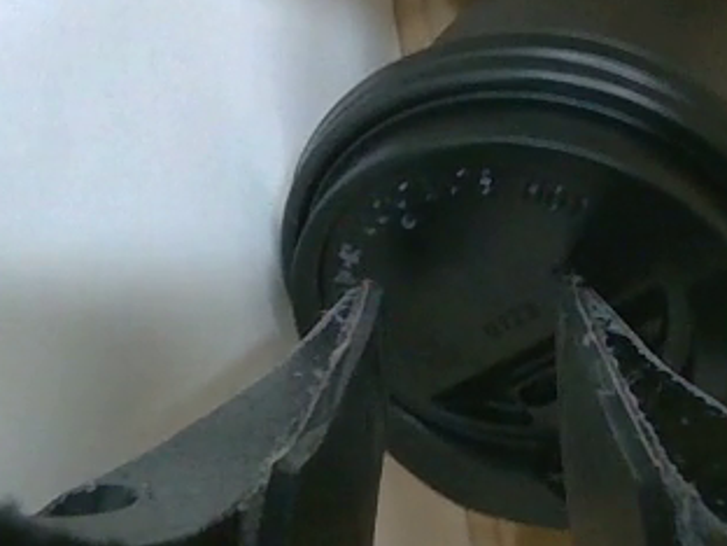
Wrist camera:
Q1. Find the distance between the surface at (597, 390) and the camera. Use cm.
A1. It's roughly 10.4 centimeters from the lens.

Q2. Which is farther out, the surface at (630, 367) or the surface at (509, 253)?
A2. The surface at (509, 253) is more distant.

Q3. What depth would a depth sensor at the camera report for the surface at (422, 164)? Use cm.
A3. Looks like 14.3 centimeters.

